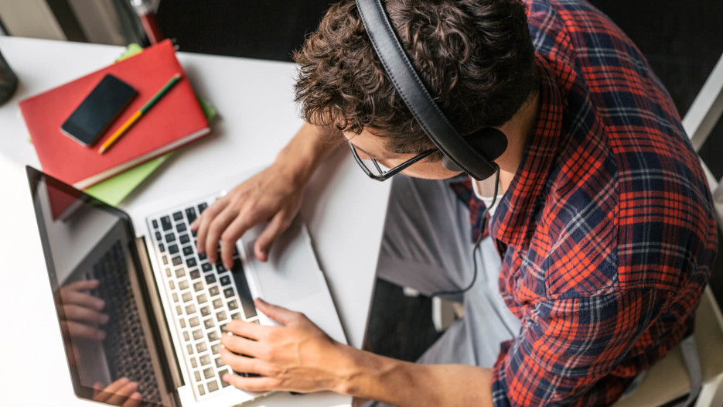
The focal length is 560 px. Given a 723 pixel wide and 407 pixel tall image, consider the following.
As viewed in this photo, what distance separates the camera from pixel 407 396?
2.94 ft

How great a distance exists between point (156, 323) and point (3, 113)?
53 centimetres

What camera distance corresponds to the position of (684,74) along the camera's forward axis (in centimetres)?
187

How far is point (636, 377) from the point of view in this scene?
92 centimetres

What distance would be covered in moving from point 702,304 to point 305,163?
2.45ft

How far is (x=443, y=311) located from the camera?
1.59 metres

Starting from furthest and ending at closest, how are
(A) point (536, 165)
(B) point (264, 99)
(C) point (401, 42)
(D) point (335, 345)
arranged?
(B) point (264, 99)
(D) point (335, 345)
(A) point (536, 165)
(C) point (401, 42)

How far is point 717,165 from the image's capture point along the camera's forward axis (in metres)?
1.74

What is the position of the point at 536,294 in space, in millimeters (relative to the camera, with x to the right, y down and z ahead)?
(251, 130, 800)

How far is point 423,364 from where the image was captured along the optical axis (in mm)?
1022

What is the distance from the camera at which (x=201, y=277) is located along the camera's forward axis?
0.93 meters

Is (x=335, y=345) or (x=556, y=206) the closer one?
(x=556, y=206)

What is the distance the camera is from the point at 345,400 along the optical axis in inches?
34.2

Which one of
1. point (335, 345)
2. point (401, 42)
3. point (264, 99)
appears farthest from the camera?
point (264, 99)

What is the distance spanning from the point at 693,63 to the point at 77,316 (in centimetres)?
197

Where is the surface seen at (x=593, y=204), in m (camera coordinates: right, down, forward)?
(0.30, 0.00, 0.71)

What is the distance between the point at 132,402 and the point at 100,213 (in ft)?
1.00

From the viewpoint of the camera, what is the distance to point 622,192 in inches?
28.0

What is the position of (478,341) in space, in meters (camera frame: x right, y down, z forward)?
(0.23, 0.27, 1.11)

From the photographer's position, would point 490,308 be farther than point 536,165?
Yes

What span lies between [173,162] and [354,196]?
341mm

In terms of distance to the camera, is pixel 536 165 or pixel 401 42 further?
pixel 536 165

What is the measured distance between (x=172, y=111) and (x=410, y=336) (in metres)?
0.97
